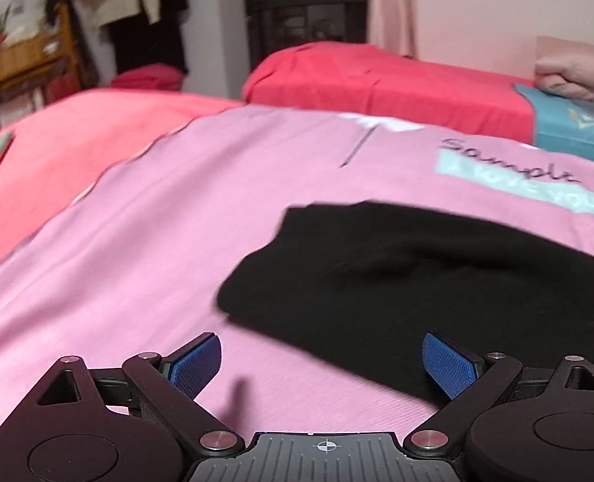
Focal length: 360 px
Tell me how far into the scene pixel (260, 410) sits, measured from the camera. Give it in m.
Maybe 0.158 m.
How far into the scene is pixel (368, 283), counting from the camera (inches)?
Around 8.7 in.
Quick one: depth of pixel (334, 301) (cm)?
21.0 cm or so.
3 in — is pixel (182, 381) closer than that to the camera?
No.
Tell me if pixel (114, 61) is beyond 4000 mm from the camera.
No.
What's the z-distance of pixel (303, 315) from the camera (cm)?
Approximately 20.1 cm.
